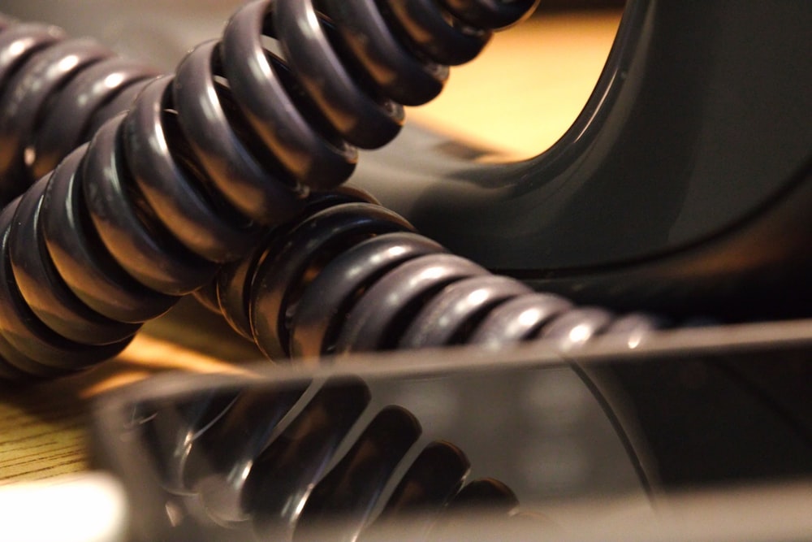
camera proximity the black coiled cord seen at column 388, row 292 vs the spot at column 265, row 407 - The spot at column 265, row 407.
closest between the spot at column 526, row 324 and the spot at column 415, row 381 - The spot at column 415, row 381.
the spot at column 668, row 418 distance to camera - 3.6 inches.
